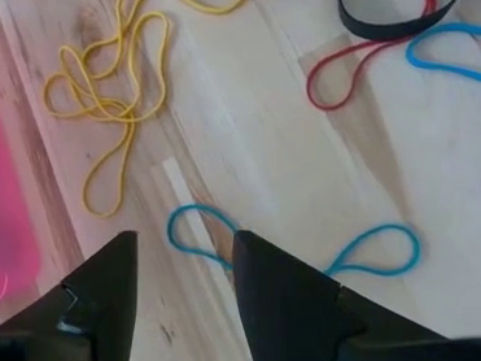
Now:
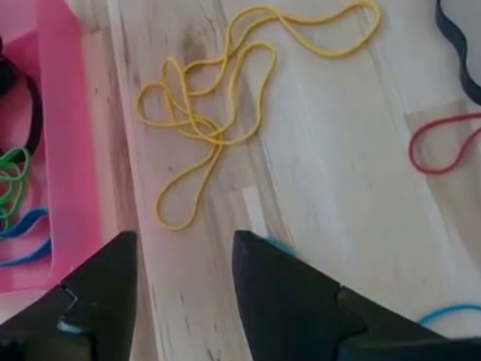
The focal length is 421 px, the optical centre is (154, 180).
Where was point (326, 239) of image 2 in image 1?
[248, 193]
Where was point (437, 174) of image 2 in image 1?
[335, 109]
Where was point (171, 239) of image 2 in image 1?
[104, 226]
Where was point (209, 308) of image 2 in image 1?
[153, 285]
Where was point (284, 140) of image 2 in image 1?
[192, 106]
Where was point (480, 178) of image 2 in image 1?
[373, 105]
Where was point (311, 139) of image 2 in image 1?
[217, 99]
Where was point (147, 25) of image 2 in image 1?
[37, 15]
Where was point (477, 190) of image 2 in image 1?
[373, 116]
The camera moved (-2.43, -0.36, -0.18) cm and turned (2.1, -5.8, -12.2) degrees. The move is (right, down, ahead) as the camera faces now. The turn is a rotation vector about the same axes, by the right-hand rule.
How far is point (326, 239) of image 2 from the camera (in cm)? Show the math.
Match in image 1: (248, 193)
Lens distortion: small
With the camera's turn undone = (248, 193) rotated by (-2.1, 5.8, 12.2) degrees = (287, 234)
Parallax in x = 287 − 326 = -39 px
Pixels from centre = 287 − 154 = 133 px
Depth = (focal length × move right − pixels from centre × move ahead) ÷ parallax = (421 × (-2.43) − 133 × (-0.18)) ÷ (-39) = (-1023.03 − (-23.94)) ÷ (-39) = -999.09 ÷ (-39) = 25.6 cm
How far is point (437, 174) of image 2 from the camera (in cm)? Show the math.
Match in image 1: (335, 109)
Lens distortion: small
With the camera's turn undone = (335, 109) rotated by (-2.1, 5.8, 12.2) degrees = (397, 168)
Parallax in x = 397 − 437 = -40 px
Pixels from centre = 397 − 154 = 243 px
Depth = (focal length × move right − pixels from centre × move ahead) ÷ parallax = (421 × (-2.43) − 243 × (-0.18)) ÷ (-40) = (-1023.03 − (-43.74)) ÷ (-40) = -979.29 ÷ (-40) = 24.5 cm
